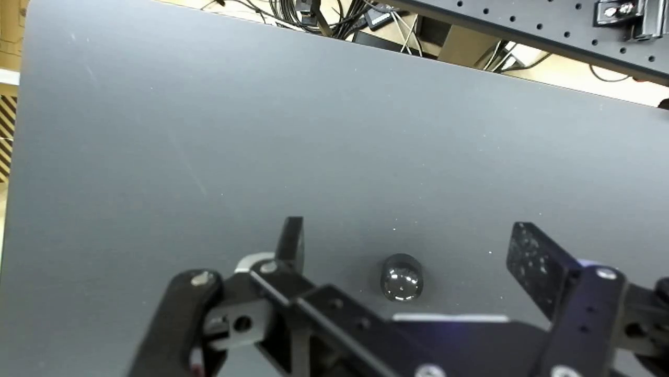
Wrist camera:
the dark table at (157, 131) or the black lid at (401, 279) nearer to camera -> The black lid.
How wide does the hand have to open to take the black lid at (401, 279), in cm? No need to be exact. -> My estimate is 5 centimeters.
